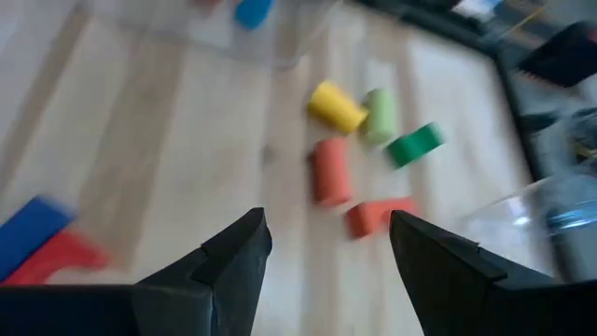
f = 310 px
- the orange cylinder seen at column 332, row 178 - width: 0.032 m
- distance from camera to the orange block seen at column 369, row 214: 0.282 m
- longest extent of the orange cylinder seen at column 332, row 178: 0.067 m
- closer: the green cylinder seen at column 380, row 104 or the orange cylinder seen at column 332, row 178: the orange cylinder
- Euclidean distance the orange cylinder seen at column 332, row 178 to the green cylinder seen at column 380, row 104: 0.120 m
